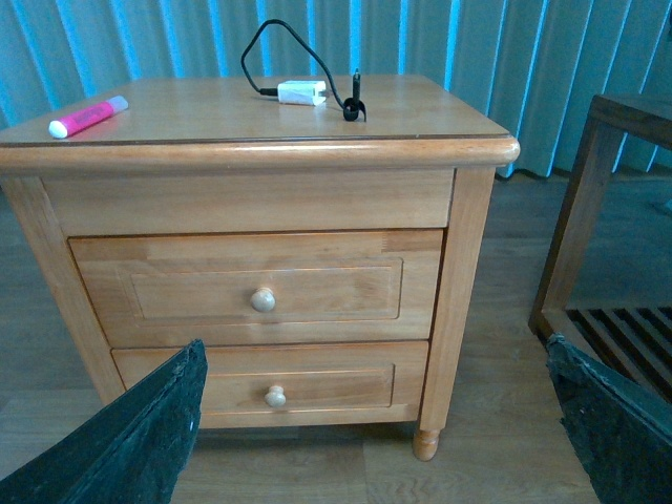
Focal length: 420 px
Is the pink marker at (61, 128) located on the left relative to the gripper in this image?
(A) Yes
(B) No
A
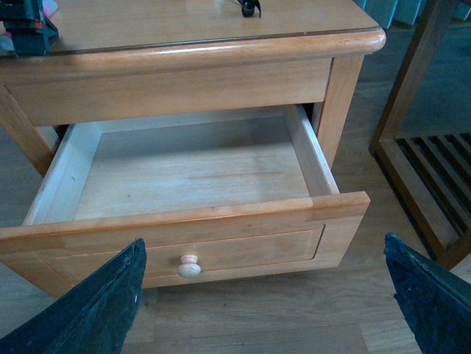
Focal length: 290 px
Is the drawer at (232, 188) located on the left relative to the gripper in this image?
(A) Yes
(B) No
A
